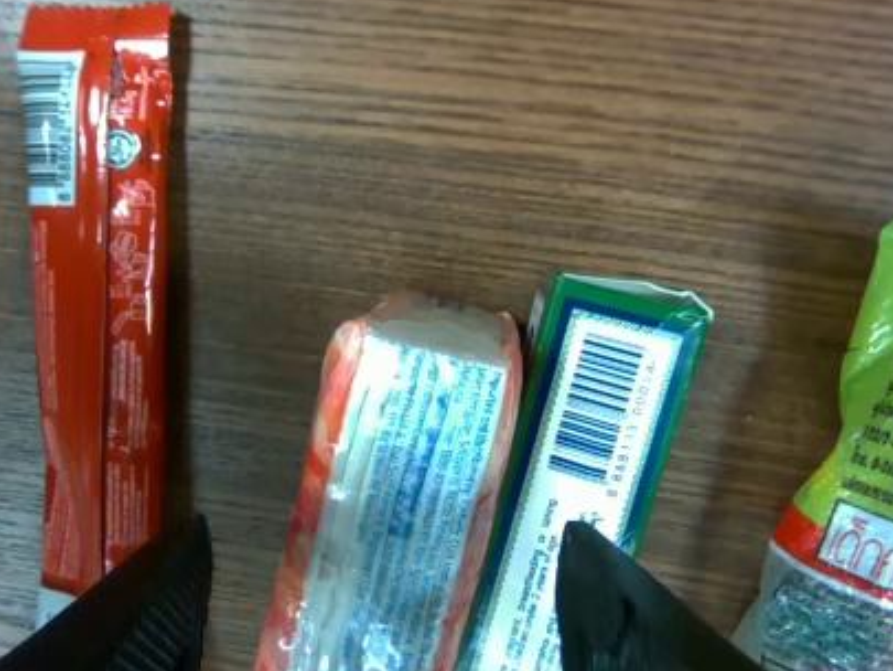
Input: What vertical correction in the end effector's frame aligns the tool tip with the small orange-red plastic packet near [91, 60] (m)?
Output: 0.053 m up
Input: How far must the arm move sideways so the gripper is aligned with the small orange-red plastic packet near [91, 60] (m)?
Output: 0.060 m to the left
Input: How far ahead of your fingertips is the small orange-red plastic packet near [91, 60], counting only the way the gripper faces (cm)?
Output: 8.2 cm
